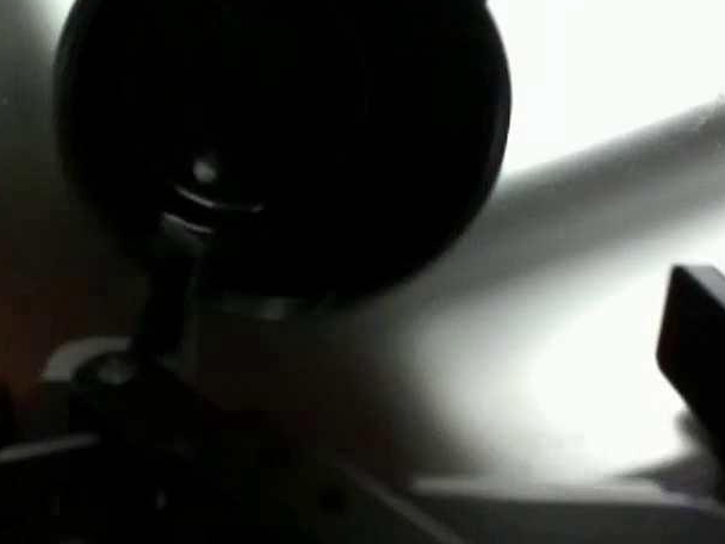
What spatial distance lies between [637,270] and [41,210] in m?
0.19

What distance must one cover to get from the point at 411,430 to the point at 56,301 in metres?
0.12

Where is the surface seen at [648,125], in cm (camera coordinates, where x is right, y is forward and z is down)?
(9.0, 29.0, -4.7)

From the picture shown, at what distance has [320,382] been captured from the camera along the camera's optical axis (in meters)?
0.28

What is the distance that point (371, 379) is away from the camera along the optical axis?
11.20 inches

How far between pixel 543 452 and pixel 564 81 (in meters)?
0.12

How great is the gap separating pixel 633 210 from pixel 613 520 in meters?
0.21

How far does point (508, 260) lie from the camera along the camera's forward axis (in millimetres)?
286

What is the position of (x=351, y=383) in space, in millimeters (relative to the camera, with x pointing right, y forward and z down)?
(-4, 283, 35)

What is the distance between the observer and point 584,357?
0.29 m

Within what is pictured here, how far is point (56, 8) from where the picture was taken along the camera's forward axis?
0.25 meters

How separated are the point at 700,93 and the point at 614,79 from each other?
2.8 centimetres

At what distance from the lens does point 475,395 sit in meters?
0.29

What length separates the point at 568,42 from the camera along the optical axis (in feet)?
0.92

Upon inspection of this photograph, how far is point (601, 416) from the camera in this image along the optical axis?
0.30m

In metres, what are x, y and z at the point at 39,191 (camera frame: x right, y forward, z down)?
(-0.100, 0.259, -0.025)

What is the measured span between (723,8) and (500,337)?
124 millimetres

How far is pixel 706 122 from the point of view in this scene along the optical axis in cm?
29.2
